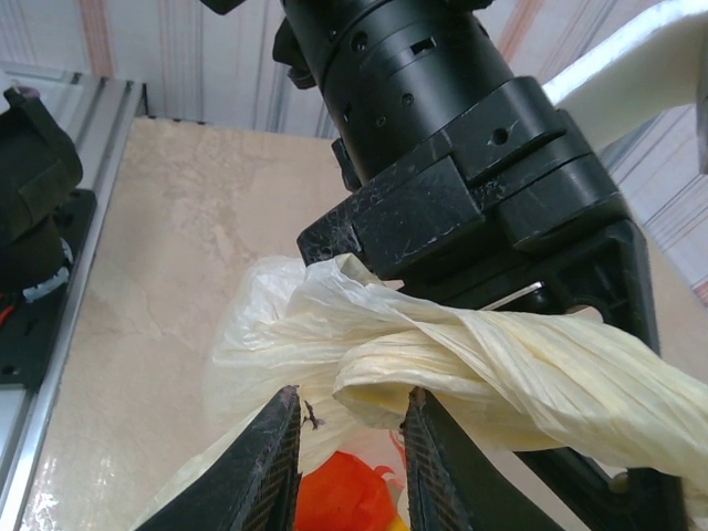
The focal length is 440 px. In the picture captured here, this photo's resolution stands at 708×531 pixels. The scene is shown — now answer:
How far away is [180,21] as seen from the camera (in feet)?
1.697

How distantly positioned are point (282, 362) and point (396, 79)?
0.082 meters

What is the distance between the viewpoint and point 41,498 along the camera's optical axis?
26.6cm

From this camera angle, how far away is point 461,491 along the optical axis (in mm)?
60

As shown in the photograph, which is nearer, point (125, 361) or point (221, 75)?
point (125, 361)

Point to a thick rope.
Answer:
(498, 365)

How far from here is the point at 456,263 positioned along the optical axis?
0.099 meters

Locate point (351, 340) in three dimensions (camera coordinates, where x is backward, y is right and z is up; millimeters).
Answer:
(-102, 0, -18)

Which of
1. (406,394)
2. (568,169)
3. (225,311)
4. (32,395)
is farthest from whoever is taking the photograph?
(225,311)

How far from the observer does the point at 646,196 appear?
683 mm

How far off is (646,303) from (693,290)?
26.12 inches

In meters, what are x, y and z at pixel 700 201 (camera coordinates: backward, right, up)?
(-0.608, 0.492, 0.086)

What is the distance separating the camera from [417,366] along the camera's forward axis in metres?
0.087

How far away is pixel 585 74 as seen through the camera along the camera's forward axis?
9.1 cm

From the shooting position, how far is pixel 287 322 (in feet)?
0.363

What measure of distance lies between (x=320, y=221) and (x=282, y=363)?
0.038 metres

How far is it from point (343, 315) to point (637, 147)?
78.9cm

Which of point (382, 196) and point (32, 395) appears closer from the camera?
point (382, 196)
